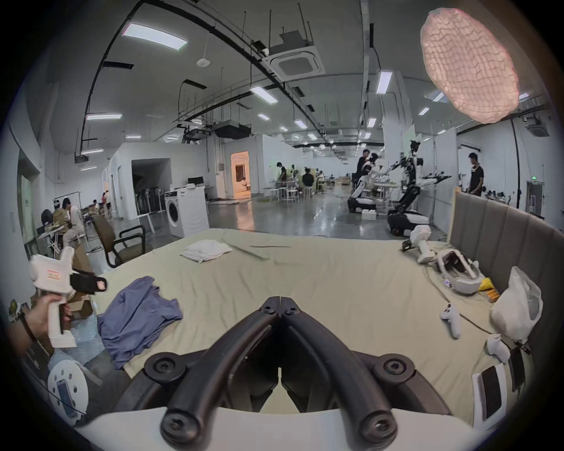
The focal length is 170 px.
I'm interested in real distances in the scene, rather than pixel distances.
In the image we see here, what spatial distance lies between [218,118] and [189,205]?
6.36m

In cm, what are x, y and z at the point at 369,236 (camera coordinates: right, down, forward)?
(135.2, 16.8, 234.9)

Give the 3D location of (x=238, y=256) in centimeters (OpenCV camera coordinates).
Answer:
(-23.5, 16.4, 87.8)

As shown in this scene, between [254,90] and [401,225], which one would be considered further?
[254,90]

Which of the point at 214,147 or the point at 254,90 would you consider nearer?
the point at 254,90

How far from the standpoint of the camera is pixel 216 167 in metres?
7.20

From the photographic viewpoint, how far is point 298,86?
18.261ft

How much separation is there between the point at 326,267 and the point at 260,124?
26.853ft

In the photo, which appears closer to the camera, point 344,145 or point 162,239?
point 162,239

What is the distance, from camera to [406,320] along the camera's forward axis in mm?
357

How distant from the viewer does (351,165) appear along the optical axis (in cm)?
656.0

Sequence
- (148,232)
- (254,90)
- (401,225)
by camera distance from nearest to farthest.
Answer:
1. (401,225)
2. (148,232)
3. (254,90)

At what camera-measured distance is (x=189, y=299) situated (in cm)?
51.7

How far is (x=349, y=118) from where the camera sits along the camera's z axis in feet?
21.00

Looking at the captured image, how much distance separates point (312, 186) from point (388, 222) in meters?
4.27

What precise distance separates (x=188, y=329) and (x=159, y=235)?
3323 mm

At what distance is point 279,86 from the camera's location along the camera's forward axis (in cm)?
367.5

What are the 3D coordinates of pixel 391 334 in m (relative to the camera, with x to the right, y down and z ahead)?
(0.300, 0.299, 0.329)

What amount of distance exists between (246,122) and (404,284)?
27.958 ft

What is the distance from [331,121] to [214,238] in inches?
317.71

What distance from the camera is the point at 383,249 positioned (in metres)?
0.84

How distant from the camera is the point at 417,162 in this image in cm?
177.3

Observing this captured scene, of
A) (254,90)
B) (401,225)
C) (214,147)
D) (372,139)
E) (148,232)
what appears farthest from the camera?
(214,147)
